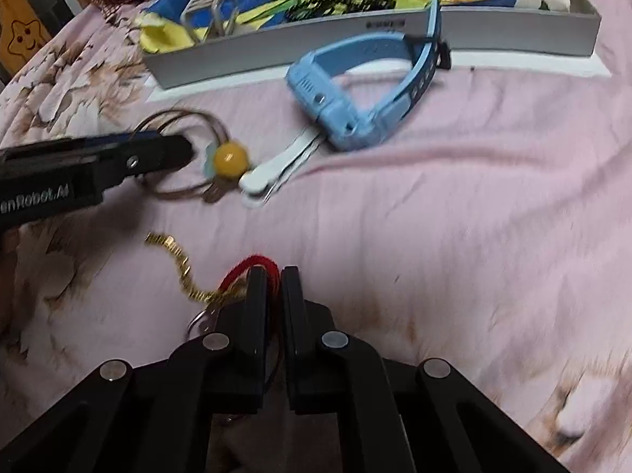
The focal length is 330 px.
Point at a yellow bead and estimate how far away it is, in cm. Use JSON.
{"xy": [230, 156], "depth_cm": 15.3}
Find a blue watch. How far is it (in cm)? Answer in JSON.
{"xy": [353, 130], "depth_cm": 13.5}
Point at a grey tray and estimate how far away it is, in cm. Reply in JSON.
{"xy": [230, 54], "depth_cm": 21.1}
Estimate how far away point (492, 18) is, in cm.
14.2
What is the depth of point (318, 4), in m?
0.24
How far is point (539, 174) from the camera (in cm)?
11.0
